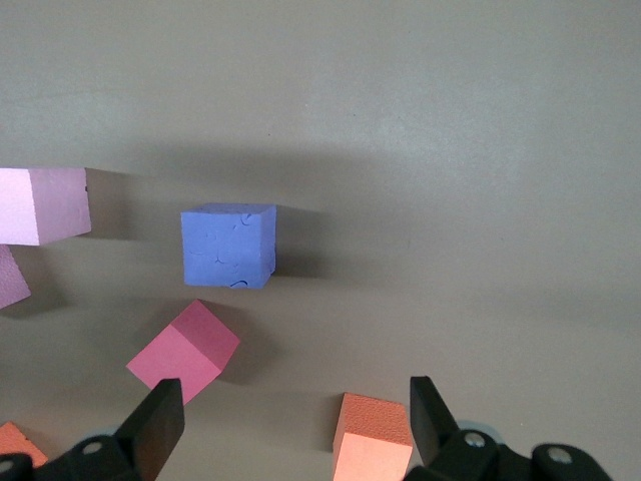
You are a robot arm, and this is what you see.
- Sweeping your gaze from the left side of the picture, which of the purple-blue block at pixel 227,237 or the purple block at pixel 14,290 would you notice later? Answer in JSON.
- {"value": "the purple-blue block"}
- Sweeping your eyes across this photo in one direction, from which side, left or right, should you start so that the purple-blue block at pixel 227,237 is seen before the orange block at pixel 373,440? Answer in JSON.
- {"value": "left"}
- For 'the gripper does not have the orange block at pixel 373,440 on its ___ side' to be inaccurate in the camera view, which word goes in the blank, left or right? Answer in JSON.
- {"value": "right"}
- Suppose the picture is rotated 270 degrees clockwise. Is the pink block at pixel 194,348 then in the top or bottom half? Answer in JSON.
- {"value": "bottom"}
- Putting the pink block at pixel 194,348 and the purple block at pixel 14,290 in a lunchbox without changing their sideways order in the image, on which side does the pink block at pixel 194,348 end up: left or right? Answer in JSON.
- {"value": "right"}
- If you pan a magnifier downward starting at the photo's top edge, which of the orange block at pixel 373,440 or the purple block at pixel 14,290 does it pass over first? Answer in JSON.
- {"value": "the purple block"}
